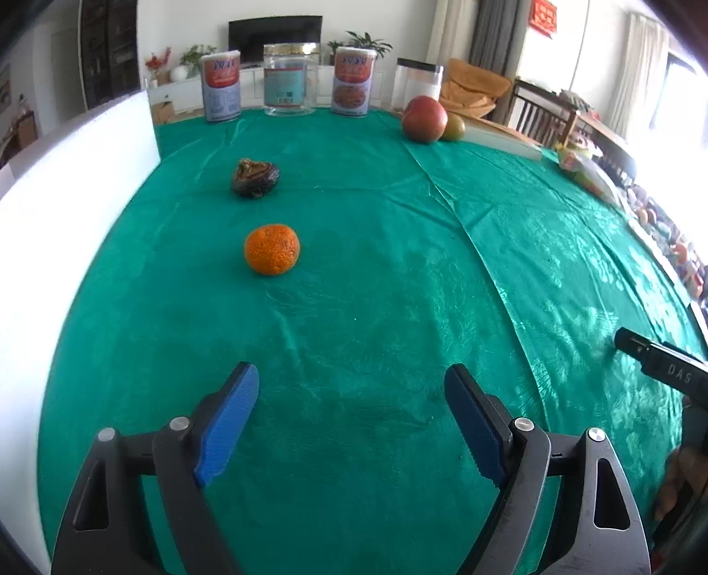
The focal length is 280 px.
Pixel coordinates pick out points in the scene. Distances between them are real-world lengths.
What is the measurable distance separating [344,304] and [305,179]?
0.462 feet

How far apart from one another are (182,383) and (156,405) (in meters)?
0.02

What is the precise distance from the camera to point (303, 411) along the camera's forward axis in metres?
0.11

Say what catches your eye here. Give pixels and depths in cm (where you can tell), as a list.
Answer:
- red apple [425,119]: 30.6 cm
- pale book [503,138]: 38.8 cm
- clear jar [291,79]
- smaller green-yellow fruit [454,127]: 34.7 cm
- dark wrinkled fruit [254,178]: 19.7 cm
- orange [271,250]: 14.6 cm

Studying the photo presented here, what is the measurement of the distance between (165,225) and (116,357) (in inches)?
4.50

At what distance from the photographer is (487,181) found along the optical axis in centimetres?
29.3

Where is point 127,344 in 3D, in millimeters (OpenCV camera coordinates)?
(-126, 31, 116)

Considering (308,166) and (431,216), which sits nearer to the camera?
(431,216)

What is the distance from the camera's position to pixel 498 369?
135mm

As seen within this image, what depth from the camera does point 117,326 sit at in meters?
0.12

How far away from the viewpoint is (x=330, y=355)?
132 mm

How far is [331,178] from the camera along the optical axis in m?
0.24

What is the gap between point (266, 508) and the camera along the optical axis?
3.21 inches

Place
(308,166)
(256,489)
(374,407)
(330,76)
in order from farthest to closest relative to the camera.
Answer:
(330,76) > (308,166) > (374,407) > (256,489)

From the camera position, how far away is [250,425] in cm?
10.5

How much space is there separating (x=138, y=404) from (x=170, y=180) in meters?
0.23

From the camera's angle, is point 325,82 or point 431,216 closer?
point 431,216

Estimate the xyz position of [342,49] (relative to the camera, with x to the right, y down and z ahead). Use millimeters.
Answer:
(-15, -361, 312)
